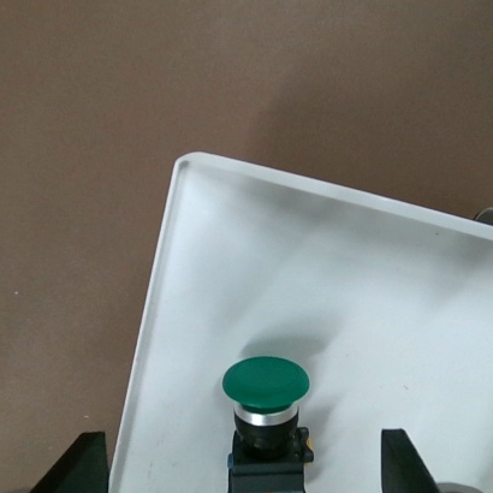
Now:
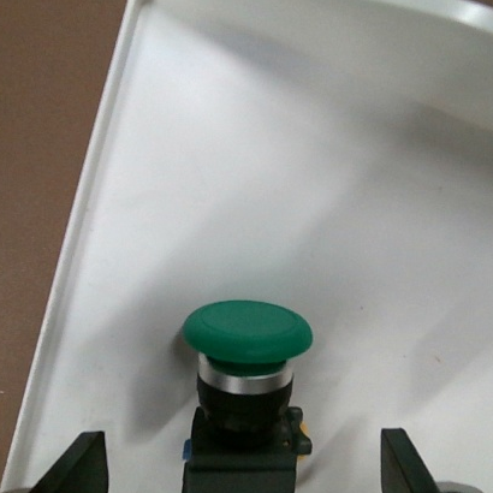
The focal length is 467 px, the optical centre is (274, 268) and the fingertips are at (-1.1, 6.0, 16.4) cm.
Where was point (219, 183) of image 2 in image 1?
[241, 277]
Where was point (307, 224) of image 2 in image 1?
[304, 300]
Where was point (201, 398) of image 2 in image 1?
[237, 426]
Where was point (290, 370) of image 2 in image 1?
[295, 407]
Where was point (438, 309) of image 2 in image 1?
[404, 353]
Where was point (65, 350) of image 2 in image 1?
[143, 395]
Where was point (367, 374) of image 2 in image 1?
[355, 401]
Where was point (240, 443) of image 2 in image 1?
[265, 456]
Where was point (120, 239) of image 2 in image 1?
[176, 319]
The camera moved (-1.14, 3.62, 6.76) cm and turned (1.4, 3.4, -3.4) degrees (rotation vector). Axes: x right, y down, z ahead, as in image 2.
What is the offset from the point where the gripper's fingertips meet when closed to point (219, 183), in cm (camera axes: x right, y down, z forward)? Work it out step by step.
Match in image 1: (241, 277)
Lens distortion: small
Corrected for the turn = (241, 277) rotated by (-1.4, -3.4, 3.4) degrees = (212, 286)
Parallax in y = 286 - 183 = 103 px
Pixels from centre = 286 - 268 = 18 px
Depth = (focal length * move down - pixels from centre * move ahead) / parallax = (467 * 3.62 - 18 * 6.76) / 103 = (1690.54 - 121.68) / 103 = 1568.86 / 103 = 15.2 cm
Right of the camera = (x - centre x) * depth / focal length = (219 - 274) * 15.2 / 467 = -1.8 cm
Down from the camera = (y - centre y) * depth / focal length = (183 - 268) * 15.2 / 467 = -2.8 cm
From the fingertips = (right, down, depth) - fingertips = (-1.8, -2.8, 15.2) - (-1.1, 6.0, 16.4) = (-0.7, -8.8, -1.2) cm
If I closed now, would that point be between the fingertips? no
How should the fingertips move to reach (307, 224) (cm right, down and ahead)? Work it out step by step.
Match in image 1: (304, 300)
Lens distortion: small
Corrected for the turn = (304, 300) rotated by (-1.4, -3.4, 3.4) degrees = (274, 312)
Parallax in y = 312 - 224 = 88 px
Pixels from centre = 312 - 268 = 44 px
Depth = (focal length * move down - pixels from centre * move ahead) / parallax = (467 * 3.62 - 44 * 6.76) / 88 = (1690.54 - 297.44) / 88 = 1393.1 / 88 = 15.8 cm
Right of the camera = (x - centre x) * depth / focal length = (307 - 274) * 15.8 / 467 = 1.1 cm
Down from the camera = (y - centre y) * depth / focal length = (224 - 268) * 15.8 / 467 = -1.5 cm
From the fingertips = (right, down, depth) - fingertips = (1.1, -1.5, 15.8) - (-1.1, 6.0, 16.4) = (2.2, -7.5, -0.6) cm
If I closed now, would that point be between the fingertips? no
